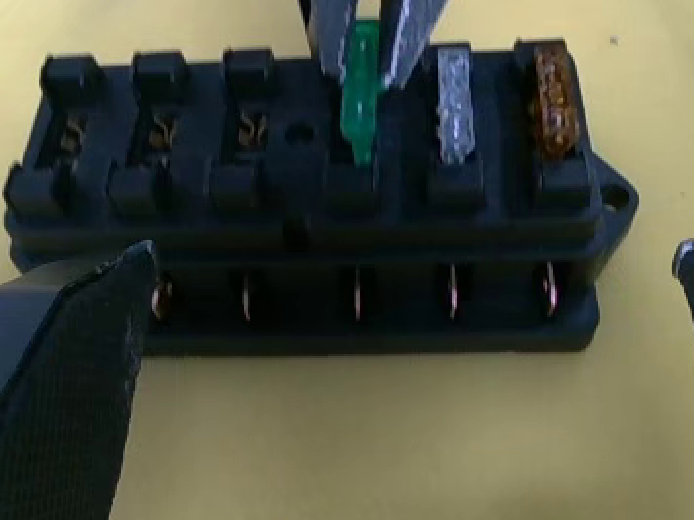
which one is more distant the grey fuse at [456, 102] or the spot at [79, 376]
Answer: The grey fuse at [456, 102].
Could you estimate how far the spot at [253, 262] is from the camera? Measure in cm.
Answer: 11.6 cm.
please estimate depth for the green fuse at [360, 98]
Measure in cm.
Answer: 10.4 cm.
please estimate depth for the amber fuse at [552, 102]
Measure in cm.
Answer: 11.1 cm.
Estimate how far from the lens the spot at [81, 433] is. Measure in cm.
Answer: 7.8 cm.
